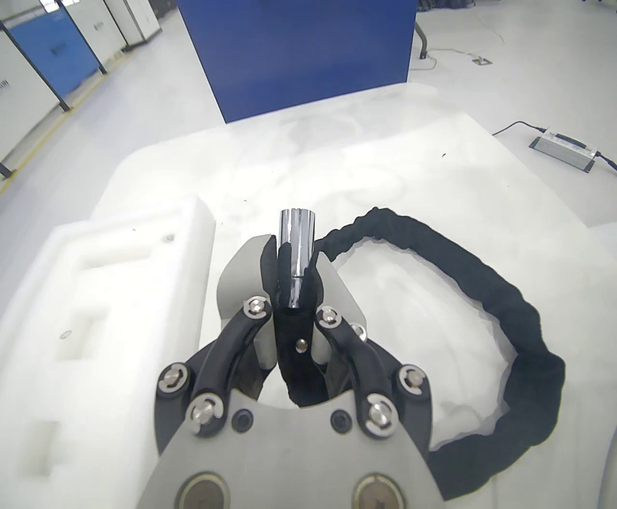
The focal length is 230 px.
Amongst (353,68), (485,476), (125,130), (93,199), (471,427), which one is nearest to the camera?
(485,476)

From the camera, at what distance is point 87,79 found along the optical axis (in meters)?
3.354

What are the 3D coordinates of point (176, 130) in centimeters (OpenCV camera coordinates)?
(-97.2, -104.8, 183.2)

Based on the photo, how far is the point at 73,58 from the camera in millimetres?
3027

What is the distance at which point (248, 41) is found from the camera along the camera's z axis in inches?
15.37

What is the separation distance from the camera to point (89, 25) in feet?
10.936

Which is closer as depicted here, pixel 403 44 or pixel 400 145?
pixel 400 145

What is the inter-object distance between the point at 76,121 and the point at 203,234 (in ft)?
12.372

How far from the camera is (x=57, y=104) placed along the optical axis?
2.795 m

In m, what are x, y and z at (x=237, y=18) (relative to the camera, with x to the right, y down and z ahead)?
(-0.097, -0.408, 0.364)

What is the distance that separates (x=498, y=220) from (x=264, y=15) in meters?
0.473

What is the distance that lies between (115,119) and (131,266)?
9.915 ft

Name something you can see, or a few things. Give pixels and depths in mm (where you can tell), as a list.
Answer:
- white foam tray (144, 231): 256 mm
- white table (434, 159): 284 mm
- black chain sleeve (482, 276)
- shiny silver lock cylinder (296, 250): 112 mm

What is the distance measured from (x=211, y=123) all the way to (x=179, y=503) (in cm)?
214.6

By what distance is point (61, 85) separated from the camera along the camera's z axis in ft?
9.375

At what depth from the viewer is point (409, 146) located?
1.008 feet

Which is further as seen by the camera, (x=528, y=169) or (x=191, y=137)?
(x=191, y=137)

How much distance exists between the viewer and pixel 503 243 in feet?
0.678
